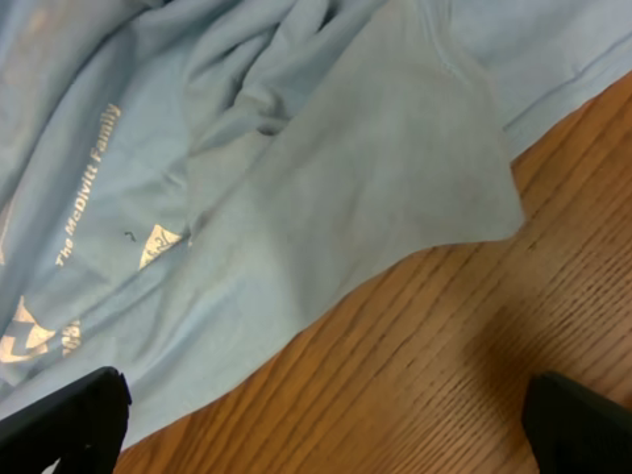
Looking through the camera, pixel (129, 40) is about 8 inches away.
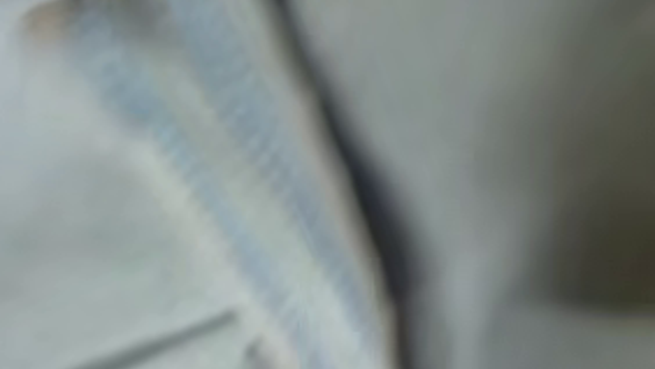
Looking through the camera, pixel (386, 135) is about 5 inches away.
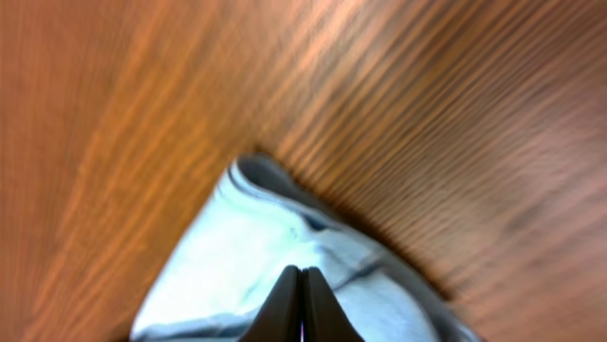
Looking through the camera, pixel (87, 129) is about 6 inches away.
